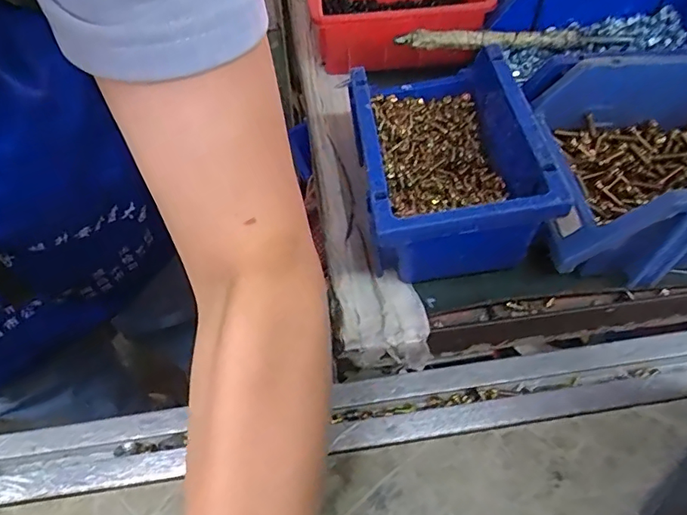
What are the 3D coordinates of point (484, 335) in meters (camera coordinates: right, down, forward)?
(0.087, 0.048, 0.312)

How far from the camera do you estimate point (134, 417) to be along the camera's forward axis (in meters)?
0.305

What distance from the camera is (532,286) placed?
31.5 cm

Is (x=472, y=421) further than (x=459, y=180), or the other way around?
(x=459, y=180)

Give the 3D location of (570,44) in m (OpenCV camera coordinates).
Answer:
(0.174, -0.163, 0.386)

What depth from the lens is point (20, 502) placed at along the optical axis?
0.281 metres

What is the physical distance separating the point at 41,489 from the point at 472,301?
0.273m

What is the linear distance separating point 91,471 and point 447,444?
205mm

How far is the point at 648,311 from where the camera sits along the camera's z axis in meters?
0.317

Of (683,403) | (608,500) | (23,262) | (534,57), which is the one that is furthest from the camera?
(23,262)

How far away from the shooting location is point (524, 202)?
0.844 ft

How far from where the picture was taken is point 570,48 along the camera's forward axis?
38.5cm

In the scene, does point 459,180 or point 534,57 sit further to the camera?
point 534,57

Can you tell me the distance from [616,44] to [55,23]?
373 millimetres

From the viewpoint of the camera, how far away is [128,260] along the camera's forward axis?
0.609m

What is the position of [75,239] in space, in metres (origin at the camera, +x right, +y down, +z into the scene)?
(-0.276, -0.018, 0.518)

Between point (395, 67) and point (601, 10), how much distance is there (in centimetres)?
16.8

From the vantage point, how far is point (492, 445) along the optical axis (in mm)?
287

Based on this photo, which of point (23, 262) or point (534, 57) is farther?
point (23, 262)

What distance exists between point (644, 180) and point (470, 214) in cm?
15.2

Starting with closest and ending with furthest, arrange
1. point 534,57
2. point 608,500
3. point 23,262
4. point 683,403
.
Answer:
point 608,500
point 683,403
point 534,57
point 23,262

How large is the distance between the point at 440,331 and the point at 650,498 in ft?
0.449

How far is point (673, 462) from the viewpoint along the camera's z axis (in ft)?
0.903
